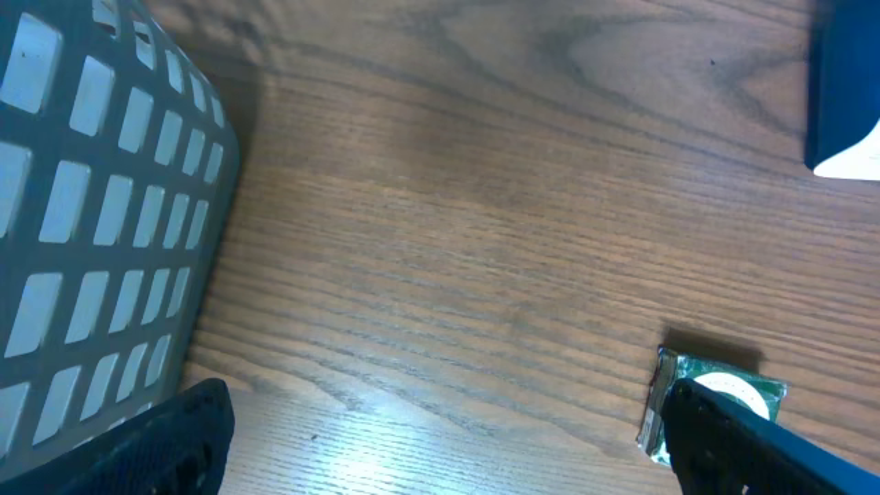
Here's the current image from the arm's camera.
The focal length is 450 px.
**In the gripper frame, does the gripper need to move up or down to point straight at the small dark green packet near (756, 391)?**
Down

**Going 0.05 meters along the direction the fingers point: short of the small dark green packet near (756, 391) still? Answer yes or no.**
Yes

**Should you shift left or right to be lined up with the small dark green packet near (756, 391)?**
Right

